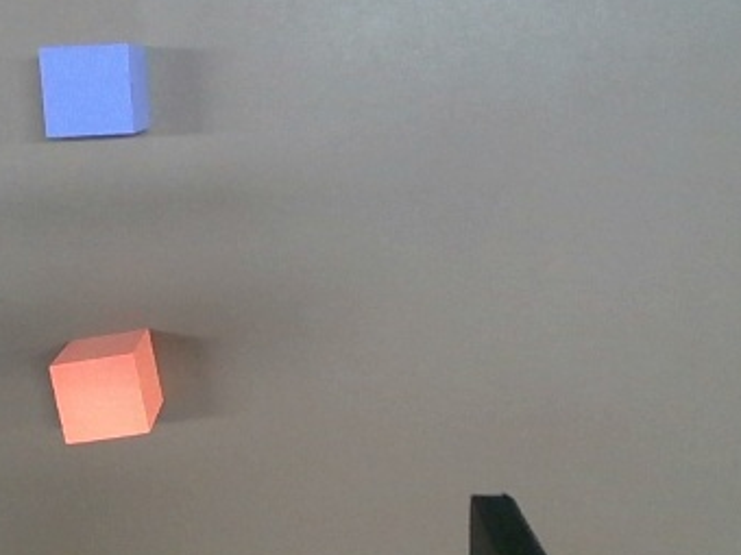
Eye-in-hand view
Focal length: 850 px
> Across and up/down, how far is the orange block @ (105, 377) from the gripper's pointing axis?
4.2 in to the left / 4.4 in down.
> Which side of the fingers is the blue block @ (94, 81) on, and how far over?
4.2 in to the left.
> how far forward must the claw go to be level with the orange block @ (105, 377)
16.6 in.
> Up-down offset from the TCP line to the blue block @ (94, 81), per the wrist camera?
3.8 in up.
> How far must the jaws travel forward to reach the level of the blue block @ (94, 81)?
16.1 in.
